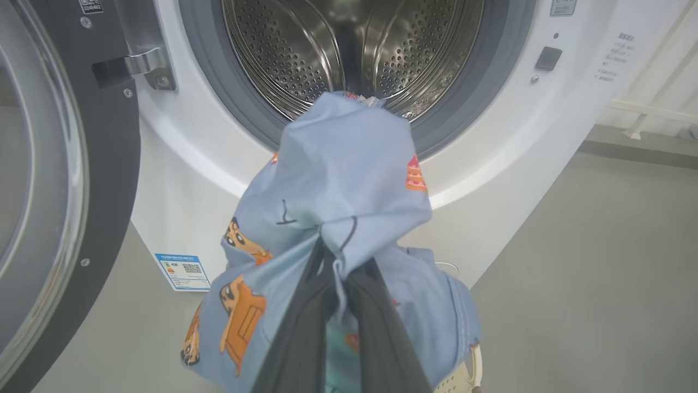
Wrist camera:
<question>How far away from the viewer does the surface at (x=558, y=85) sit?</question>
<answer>It's 295 mm away.</answer>
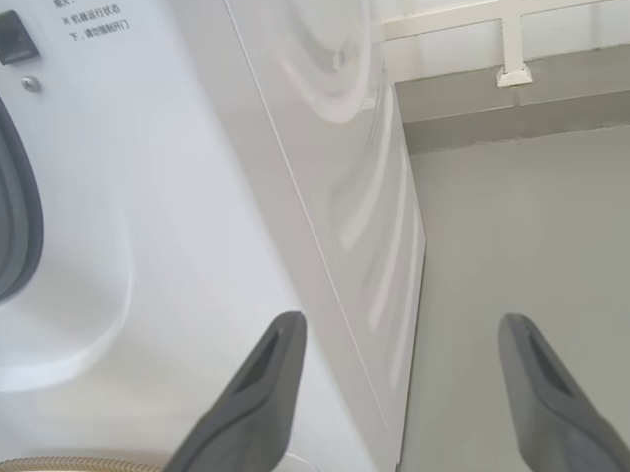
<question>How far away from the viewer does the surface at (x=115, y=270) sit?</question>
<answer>It's 343 mm away.</answer>
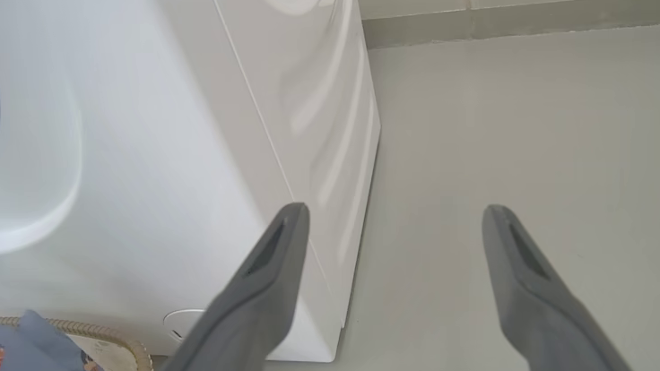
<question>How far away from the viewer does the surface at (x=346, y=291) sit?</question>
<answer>It's 542 mm away.</answer>
